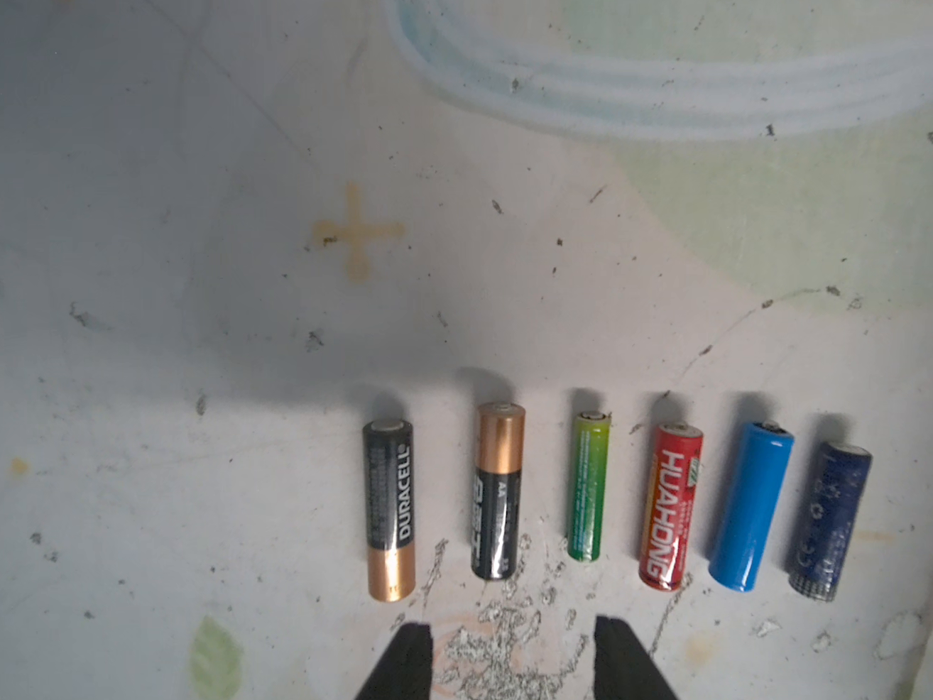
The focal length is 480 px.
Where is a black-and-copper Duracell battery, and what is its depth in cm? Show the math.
Pixel: (500, 417)
Opposite edges: (492, 579), (501, 402)
Span in the image = √((501 - 492)² + (579 - 402)²) = 177 px
Physical span ≈ 4.9 cm
Distance = focal length · physical span / span in the image = 480 · 4.9 / 177 = 13.3 cm
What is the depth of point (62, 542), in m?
0.14
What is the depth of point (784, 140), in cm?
13.5
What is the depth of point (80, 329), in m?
0.13
